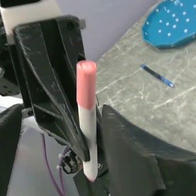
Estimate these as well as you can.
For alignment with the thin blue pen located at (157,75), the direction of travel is right.
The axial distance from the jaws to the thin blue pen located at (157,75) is 26.8 centimeters.
